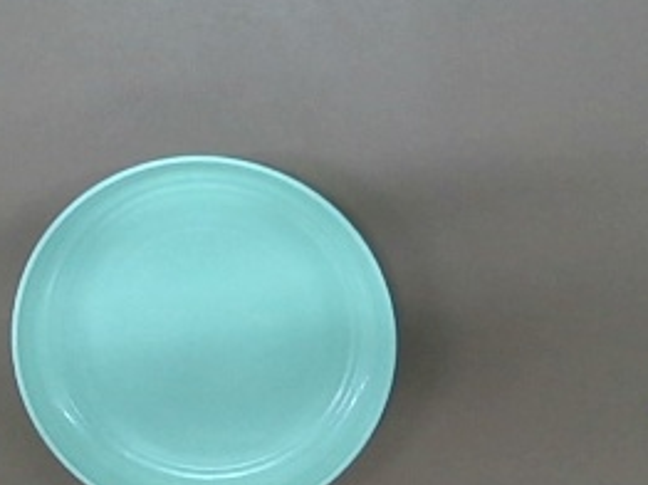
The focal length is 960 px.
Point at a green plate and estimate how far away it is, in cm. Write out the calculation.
Pixel: (206, 322)
Edges: (13, 340), (394, 340)
Size in pixels = 394 − 13 = 381 px
Physical size ≈ 19.7 cm
Depth = focal length × physical size / size in pixels = 960 × 19.7 / 381 = 49.6 cm
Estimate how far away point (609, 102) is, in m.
0.488
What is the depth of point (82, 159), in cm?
50.2
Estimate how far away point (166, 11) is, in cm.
48.6
